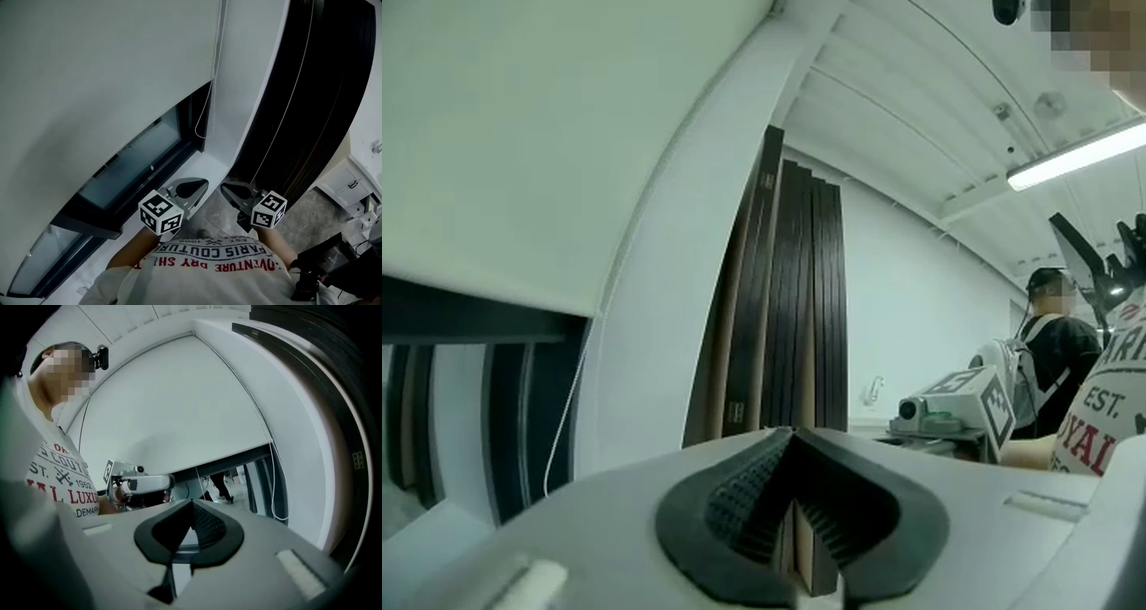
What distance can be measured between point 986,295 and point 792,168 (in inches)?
128.38

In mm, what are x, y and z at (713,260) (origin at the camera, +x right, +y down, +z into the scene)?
(-117, -104, 555)

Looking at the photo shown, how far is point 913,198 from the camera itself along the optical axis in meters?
2.056

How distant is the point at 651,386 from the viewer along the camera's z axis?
19.09 inches

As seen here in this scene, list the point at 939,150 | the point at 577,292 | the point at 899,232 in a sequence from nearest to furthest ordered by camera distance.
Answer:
1. the point at 577,292
2. the point at 939,150
3. the point at 899,232

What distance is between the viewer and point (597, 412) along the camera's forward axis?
441 mm

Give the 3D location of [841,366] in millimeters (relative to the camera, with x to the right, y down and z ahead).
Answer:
(262, 212, 773)

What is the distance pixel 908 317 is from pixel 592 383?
2.308 meters

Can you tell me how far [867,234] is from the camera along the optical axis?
200.8cm

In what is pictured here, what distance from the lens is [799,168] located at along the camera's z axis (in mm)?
846

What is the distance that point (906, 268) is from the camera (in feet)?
6.811

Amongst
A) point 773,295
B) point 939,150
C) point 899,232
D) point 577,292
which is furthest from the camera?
point 899,232

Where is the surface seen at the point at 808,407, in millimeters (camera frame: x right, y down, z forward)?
(144, 338, 730)

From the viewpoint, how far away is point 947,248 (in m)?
2.295

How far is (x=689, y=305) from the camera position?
1.735 feet

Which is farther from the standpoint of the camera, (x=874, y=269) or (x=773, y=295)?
(x=874, y=269)

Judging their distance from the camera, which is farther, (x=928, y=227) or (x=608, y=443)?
(x=928, y=227)

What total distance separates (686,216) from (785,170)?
0.476m

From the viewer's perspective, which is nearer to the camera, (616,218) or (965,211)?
(616,218)

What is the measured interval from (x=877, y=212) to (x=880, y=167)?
0.440 meters

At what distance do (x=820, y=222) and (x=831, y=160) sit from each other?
1.464 m

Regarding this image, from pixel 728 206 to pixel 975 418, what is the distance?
61.0cm

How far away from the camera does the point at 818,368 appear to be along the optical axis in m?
0.752
